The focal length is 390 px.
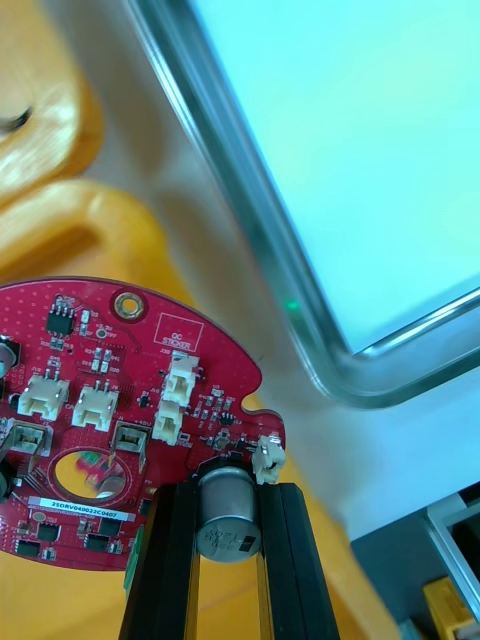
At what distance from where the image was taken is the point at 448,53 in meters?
0.179

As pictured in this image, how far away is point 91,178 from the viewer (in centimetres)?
18.5

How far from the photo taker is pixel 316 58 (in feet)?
0.570

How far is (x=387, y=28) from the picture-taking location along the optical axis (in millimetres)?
173

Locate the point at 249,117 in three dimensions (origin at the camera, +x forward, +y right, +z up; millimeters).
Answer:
(179, 9, 88)

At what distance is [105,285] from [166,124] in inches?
4.76

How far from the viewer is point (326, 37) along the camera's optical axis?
17.1 centimetres

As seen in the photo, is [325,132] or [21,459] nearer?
[21,459]

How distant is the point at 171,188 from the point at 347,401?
139 millimetres

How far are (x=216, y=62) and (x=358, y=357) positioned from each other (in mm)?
164

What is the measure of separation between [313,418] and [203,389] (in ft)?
0.514

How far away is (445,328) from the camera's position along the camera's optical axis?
0.706 ft

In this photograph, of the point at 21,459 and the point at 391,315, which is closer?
the point at 21,459

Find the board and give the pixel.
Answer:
(110,401)

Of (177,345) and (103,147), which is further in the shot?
(103,147)

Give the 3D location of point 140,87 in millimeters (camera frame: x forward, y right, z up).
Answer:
(174, -40, 100)

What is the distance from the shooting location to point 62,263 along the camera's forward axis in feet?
0.639

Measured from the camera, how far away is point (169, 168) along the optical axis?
0.610 feet

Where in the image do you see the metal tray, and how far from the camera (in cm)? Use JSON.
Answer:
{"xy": [300, 300], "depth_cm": 20.1}
